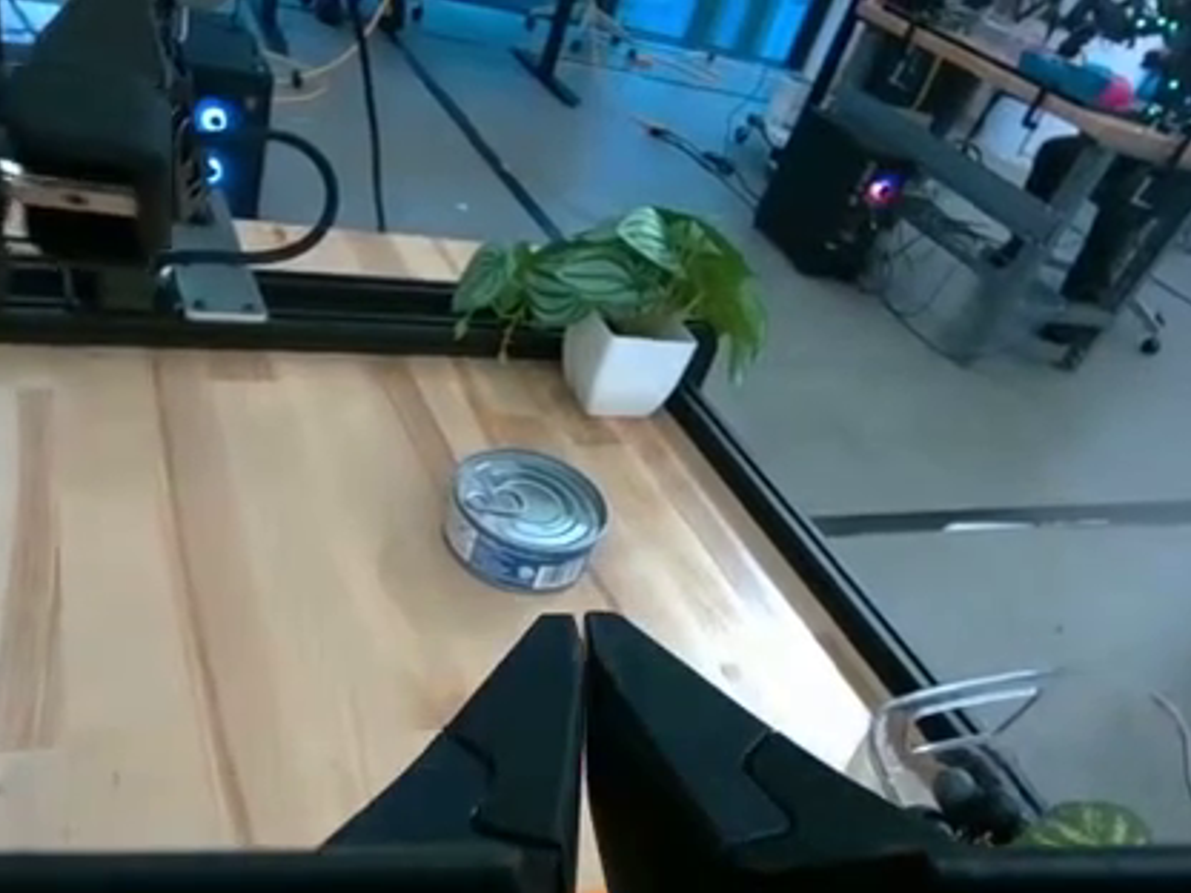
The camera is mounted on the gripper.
Query: Which direction on screen, down or up, brings the can at (525, 516) to the plant at (651, 270)?
Result: Up.
Query: Looking at the gripper camera image, is the can at (525, 516) wider than 20 cm? Yes or no?
Result: No.
